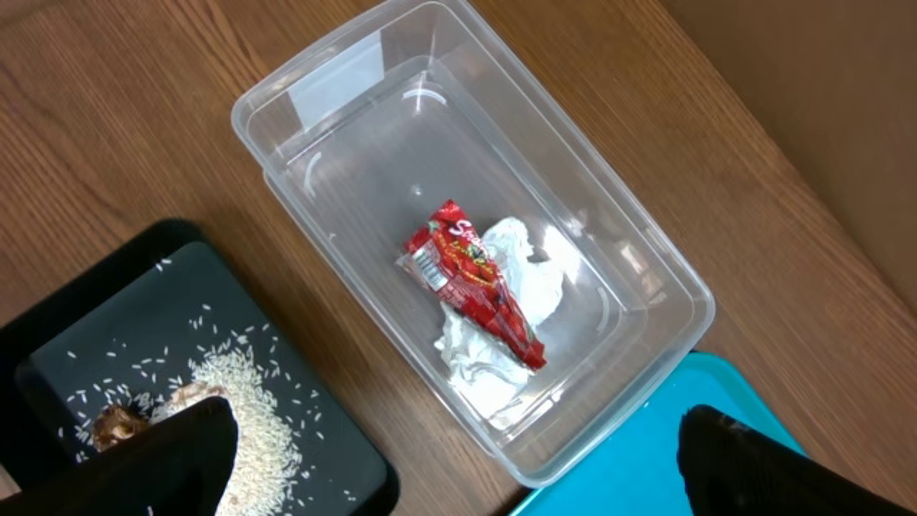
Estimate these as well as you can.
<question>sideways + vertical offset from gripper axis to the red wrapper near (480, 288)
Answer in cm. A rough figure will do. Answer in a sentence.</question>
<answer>It's 1 cm right and 9 cm down.</answer>
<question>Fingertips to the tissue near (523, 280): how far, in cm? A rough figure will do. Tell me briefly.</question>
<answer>My estimate: 28 cm.</answer>
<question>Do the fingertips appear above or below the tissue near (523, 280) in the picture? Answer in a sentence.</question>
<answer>The fingertips appear below the tissue near (523, 280) in the picture.</answer>
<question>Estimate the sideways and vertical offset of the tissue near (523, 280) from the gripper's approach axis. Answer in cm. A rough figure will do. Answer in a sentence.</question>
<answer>Move the gripper 5 cm right and 11 cm down.</answer>
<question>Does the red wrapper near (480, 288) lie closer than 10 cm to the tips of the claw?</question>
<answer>No.</answer>
